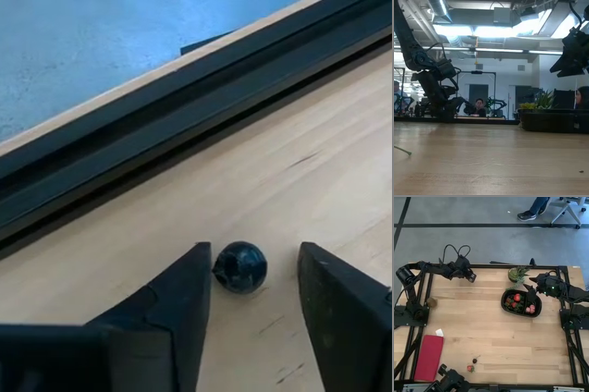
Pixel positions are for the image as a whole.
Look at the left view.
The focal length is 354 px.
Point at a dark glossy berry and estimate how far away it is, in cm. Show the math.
Pixel: (238, 267)
Edges: (223, 286), (260, 249)
Apparent span = √((260 − 223)² + (286 − 249)²) = 52 px
Physical span ≈ 1.5 cm
Depth = focal length × physical span / apparent span = 354 × 1.5 / 52 = 10.2 cm
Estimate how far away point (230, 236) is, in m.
0.108
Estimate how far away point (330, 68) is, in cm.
12.7
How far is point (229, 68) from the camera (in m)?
0.111
